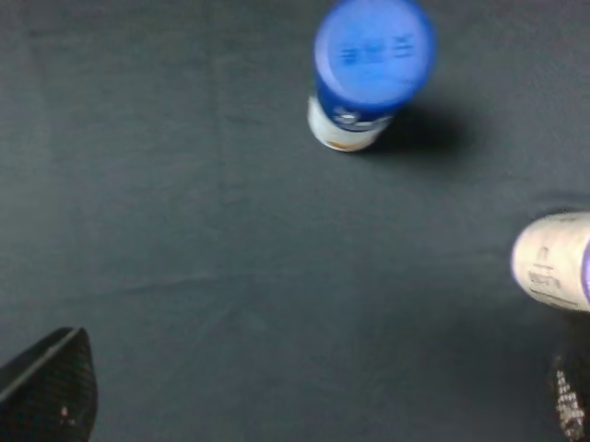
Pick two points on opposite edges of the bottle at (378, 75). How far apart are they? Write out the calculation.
True size ≈ 4.8 cm
Edges: (314, 69), (425, 80)
Apparent size = √((425 − 314)² + (80 − 69)²) = 112 px
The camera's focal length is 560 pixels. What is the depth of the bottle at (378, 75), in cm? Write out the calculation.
Distance = focal length × true size / apparent size = 560 × 4.8 / 112 = 24.0 cm
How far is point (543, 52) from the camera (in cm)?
39.8
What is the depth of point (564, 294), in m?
0.33
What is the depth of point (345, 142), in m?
0.36
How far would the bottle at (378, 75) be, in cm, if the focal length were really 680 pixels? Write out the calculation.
Distance = focal length × true size / apparent size = 680 × 4.8 / 112 = 29.1 cm
